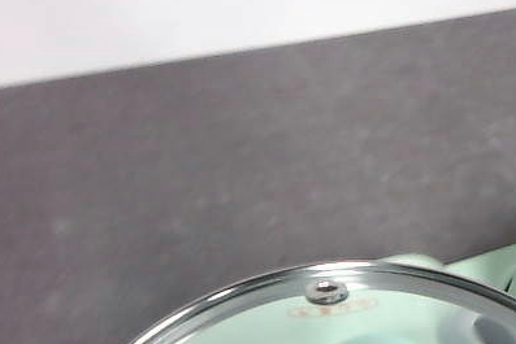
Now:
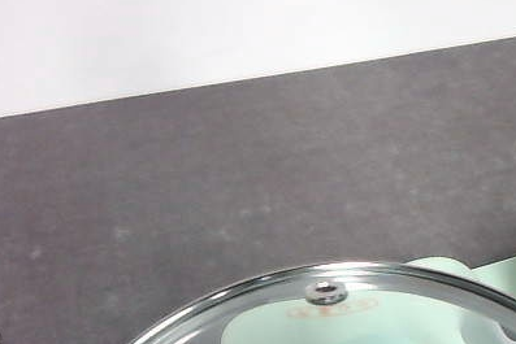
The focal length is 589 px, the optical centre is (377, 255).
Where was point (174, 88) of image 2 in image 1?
[124, 66]
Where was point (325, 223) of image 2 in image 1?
[288, 214]
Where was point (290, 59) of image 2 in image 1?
[251, 34]
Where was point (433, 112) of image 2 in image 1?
[404, 92]
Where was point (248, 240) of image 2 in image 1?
[204, 233]
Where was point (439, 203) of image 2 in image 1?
[411, 190]
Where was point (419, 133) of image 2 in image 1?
[389, 115]
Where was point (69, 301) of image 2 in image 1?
[2, 304]
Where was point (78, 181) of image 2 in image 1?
[14, 168]
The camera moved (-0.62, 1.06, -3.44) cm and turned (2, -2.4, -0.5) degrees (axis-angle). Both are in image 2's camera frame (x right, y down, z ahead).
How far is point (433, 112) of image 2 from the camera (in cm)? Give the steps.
In image 1: (404, 92)
Lens distortion: small
Without the rotation = (404, 92) rotated by (-2, 2.4, 0.5) degrees = (430, 114)
Shift in x = 430 - 433 = -3 px, too small to triangulate
Depth ≈ 64.9 cm
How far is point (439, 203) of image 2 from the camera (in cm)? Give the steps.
In image 1: (411, 190)
Lens distortion: small
Without the rotation = (411, 190) rotated by (-2, 2.4, 0.5) degrees = (436, 211)
Shift in y = 211 - 203 = 8 px, too small to triangulate
Depth ≈ 54.9 cm
